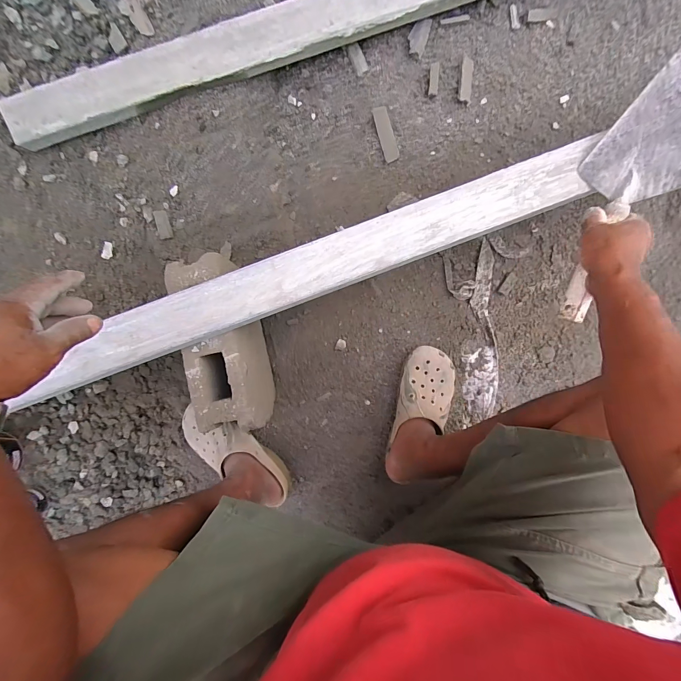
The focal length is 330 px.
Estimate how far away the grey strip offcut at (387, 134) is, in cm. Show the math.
Endpoints: (378, 106), (394, 162)
True size: about 11.9 cm
Apparent size = sqrt((394 - 378)^2 + (162 - 106)^2) = 58 px
Distance = focal length * true size / apparent size = 330 * 11.9 / 58 = 67.7 cm
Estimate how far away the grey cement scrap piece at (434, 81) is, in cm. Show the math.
Endpoints: (435, 62), (432, 97)
True size: about 7.2 cm
Apparent size = sqrt((435 - 432)^2 + (97 - 62)^2) = 35 px
Distance = focal length * true size / apparent size = 330 * 7.2 / 35 = 67.9 cm
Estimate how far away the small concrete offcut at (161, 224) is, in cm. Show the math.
Endpoints: (159, 210), (166, 239)
True size: about 6.5 cm
Apparent size = sqrt((166 - 159)^2 + (239 - 210)^2) = 30 px
Distance = focal length * true size / apparent size = 330 * 6.5 / 30 = 71.5 cm
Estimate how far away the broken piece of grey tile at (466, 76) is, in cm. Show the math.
Endpoints: (468, 56), (463, 103)
True size: about 9.7 cm
Apparent size = sqrt((468 - 463)^2 + (103 - 56)^2) = 47 px
Distance = focal length * true size / apparent size = 330 * 9.7 / 47 = 68.1 cm
